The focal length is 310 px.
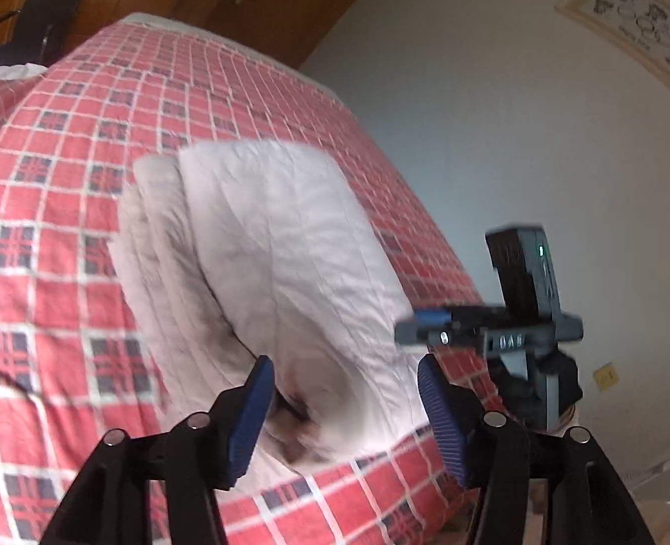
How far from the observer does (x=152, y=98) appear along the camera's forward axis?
0.37 metres

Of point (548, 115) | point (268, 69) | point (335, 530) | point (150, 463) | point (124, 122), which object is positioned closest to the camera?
point (150, 463)

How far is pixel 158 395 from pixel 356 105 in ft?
6.82

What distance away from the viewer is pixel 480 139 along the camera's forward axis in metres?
1.22

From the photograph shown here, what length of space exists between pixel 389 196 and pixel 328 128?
269mm

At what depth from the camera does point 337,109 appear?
105.5 cm

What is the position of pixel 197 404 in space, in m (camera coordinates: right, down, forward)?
(-0.095, 0.090, 0.181)

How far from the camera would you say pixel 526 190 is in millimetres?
1067

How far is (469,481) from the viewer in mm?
59

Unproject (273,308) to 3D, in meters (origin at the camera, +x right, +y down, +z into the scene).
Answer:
(-0.042, 0.024, 0.207)

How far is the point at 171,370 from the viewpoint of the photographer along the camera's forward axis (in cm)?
18.8

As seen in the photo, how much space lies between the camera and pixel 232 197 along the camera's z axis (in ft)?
0.78

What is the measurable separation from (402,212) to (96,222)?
0.65 meters

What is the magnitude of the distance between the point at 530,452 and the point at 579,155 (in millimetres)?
1347

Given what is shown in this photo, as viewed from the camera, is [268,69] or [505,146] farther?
[505,146]

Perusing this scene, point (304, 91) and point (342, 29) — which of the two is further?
point (342, 29)

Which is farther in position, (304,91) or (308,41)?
(308,41)

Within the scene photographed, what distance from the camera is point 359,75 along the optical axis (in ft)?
6.08

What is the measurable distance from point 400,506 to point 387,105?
190.6 cm

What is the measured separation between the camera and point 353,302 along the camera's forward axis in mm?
238

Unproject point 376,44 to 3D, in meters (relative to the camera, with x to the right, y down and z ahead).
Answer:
(0.285, -1.645, 1.746)

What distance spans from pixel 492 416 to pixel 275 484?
18.6 centimetres

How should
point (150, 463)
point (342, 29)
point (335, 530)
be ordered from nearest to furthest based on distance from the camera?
point (150, 463) → point (335, 530) → point (342, 29)
